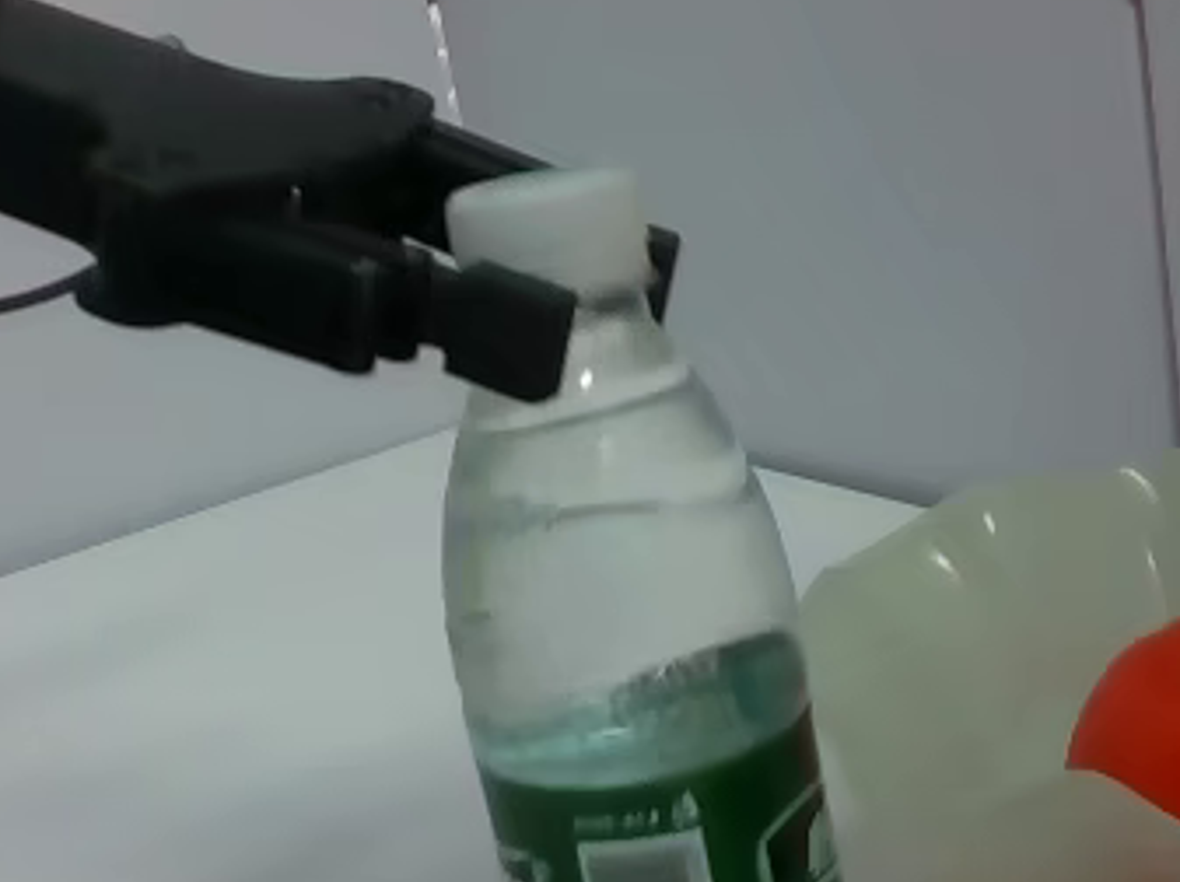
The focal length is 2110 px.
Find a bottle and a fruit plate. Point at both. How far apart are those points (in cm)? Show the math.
Bottle: at (618, 586), depth ≈ 34.0 cm
Fruit plate: at (968, 631), depth ≈ 52.7 cm
Gap in the image plane ≈ 9.7 cm
Depth gap = 52.7 − 34.0 = 18.7 cm
Total distance = √(gap in the image plane² + depth gap²) = √(9.7² + 18.7²) = 21.1 cm
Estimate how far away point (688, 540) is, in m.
0.341
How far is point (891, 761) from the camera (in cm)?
47.6
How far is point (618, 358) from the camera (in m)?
0.338
